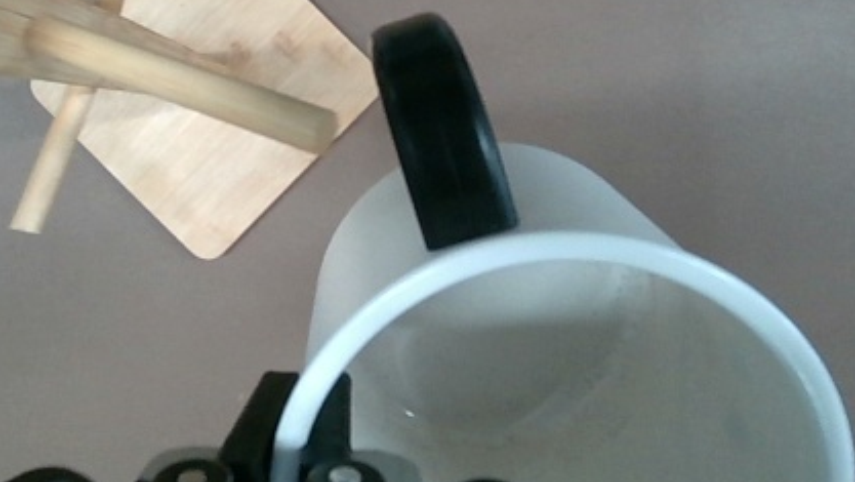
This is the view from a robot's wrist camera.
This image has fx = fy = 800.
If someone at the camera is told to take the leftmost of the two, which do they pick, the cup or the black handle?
the black handle
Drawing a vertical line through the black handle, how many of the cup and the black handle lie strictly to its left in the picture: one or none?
none
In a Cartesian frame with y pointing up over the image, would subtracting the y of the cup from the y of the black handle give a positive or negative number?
positive
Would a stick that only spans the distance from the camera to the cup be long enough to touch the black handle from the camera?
yes
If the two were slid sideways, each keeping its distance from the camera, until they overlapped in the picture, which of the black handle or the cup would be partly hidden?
the cup
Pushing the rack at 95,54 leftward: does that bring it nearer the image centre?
no
